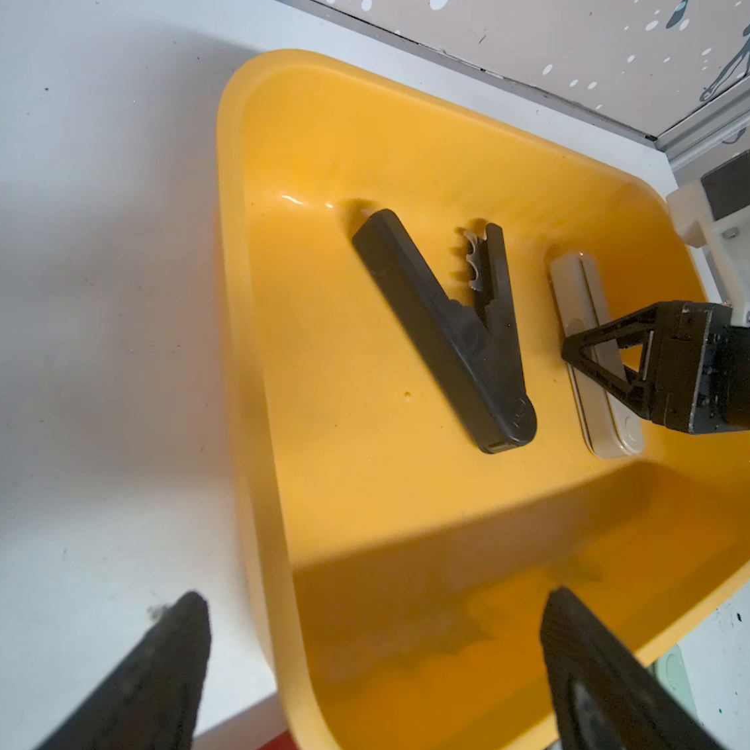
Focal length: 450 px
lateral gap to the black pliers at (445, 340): 3.7 centimetres right.
